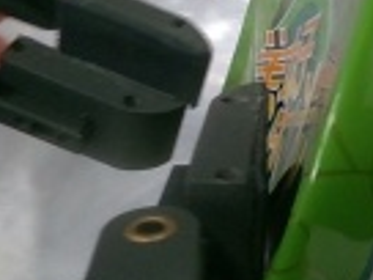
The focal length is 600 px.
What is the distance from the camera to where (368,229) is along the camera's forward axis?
7.0 cm

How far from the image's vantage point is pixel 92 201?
219 millimetres

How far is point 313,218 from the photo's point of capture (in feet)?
0.23

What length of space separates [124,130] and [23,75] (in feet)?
0.08

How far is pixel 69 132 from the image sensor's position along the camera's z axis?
142 mm

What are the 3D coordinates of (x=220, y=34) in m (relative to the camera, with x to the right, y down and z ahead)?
(0.013, -0.038, 0.213)

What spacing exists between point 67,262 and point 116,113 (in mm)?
96

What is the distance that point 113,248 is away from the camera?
2.68 inches

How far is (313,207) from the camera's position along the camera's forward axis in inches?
2.72

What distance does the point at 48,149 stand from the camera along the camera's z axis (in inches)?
9.52

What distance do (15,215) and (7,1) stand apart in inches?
3.81

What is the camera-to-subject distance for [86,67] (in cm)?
14.0

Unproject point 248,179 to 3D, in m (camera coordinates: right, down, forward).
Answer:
(0.008, 0.005, 0.074)

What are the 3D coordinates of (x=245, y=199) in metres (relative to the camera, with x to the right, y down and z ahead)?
(0.007, 0.007, 0.073)

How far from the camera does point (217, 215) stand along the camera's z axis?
0.243 feet

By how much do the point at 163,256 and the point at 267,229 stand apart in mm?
21
